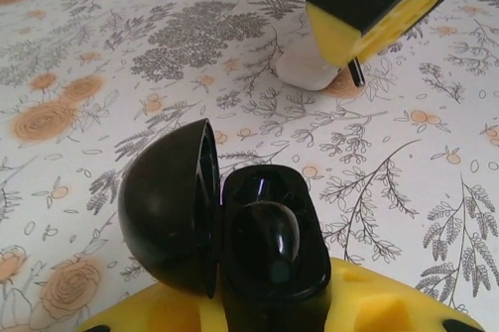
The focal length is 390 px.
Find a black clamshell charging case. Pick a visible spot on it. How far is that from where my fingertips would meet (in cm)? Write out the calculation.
Where the fingertips would meet: pixel (275, 279), depth ~ 9.4 cm
Black clamshell charging case: pixel (248, 237), depth ~ 6.9 cm
Forward = object depth - fingertip depth = 6.9 - 9.4 = -2.5 cm
Right of the fingertips ~ -0.5 cm
Down from the fingertips ~ -1.7 cm
Straight-line distance = sqrt(forward**2 + right**2 + down**2) = sqrt((-2.5)**2 + (-0.5)**2 + (-1.7)**2) = 3.1 cm
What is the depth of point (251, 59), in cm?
33.0
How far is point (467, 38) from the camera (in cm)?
34.7
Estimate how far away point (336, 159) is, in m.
0.241
